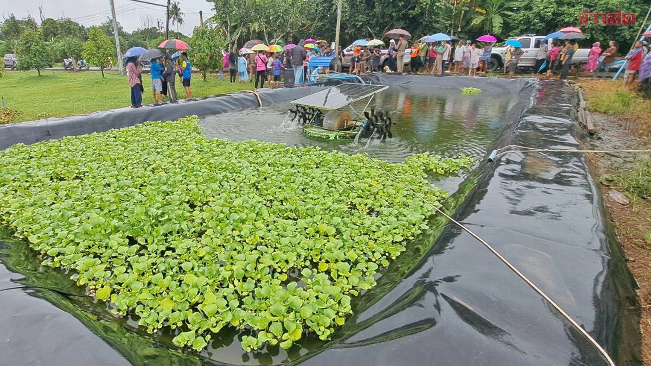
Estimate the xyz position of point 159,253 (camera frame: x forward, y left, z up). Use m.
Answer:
(3.37, 1.60, -0.68)

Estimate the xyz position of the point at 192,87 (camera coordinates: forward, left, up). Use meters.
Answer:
(16.09, 6.13, 4.40)

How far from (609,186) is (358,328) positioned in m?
5.05

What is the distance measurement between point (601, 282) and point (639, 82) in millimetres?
11826

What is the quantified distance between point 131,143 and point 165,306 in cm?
501

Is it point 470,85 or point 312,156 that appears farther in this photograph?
point 470,85

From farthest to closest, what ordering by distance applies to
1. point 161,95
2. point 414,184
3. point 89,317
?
1. point 161,95
2. point 414,184
3. point 89,317

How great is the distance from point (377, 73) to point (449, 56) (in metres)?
3.95

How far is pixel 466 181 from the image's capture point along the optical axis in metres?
5.56

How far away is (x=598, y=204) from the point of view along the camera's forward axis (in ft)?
12.5

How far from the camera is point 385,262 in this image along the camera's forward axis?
3408 millimetres

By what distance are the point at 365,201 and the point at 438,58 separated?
50.2 feet

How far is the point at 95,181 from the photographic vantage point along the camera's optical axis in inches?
190

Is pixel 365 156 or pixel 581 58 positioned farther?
pixel 581 58

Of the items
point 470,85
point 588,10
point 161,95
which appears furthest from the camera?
point 588,10

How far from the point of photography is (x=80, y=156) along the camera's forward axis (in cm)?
578

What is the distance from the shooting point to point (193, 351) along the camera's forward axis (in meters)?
2.48

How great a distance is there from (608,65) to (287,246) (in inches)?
766

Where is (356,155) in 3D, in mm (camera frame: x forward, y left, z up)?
(6215, -555, 482)

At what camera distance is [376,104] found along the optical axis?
40.4 feet

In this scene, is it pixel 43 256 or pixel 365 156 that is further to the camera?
pixel 365 156

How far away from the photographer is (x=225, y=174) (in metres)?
5.18

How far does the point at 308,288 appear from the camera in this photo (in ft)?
9.57
